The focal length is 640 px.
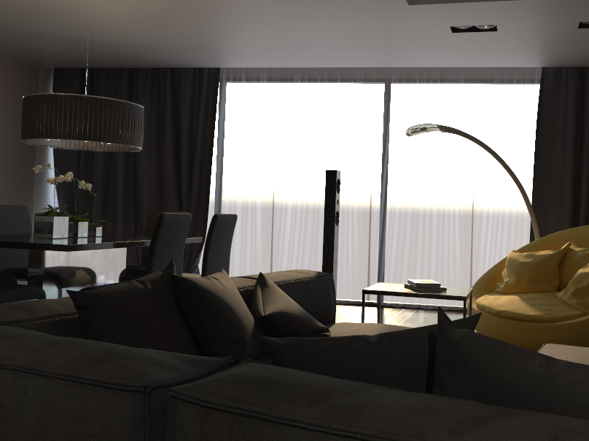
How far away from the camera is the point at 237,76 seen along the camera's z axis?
7.27 m

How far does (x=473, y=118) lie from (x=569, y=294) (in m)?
2.90

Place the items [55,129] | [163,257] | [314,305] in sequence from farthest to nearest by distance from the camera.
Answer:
[55,129]
[163,257]
[314,305]

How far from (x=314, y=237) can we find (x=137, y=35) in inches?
109

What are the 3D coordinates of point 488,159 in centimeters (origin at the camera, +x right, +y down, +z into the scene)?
(206, -64, 662)

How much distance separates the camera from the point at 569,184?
6020mm

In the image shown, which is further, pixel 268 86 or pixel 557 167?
pixel 268 86

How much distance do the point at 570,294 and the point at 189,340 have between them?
2.96 metres

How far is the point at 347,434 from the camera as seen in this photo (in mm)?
1004

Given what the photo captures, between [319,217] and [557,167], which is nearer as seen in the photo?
[557,167]

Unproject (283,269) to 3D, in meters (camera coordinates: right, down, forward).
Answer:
(-0.11, 0.54, 7.17)

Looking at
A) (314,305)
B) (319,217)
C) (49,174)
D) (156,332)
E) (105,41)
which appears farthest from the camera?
(49,174)

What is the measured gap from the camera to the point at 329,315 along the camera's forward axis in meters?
3.52

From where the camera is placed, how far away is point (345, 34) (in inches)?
209

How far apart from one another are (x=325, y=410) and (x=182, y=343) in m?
1.23

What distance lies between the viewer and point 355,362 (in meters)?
1.33

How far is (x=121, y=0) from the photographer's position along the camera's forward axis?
480cm

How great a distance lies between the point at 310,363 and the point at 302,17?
4.01 metres

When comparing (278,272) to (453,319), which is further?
(453,319)

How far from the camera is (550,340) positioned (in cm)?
401

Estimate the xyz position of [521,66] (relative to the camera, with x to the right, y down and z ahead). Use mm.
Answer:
(2211, -1503, 6032)

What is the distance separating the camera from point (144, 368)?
1284mm

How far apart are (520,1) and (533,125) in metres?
2.54
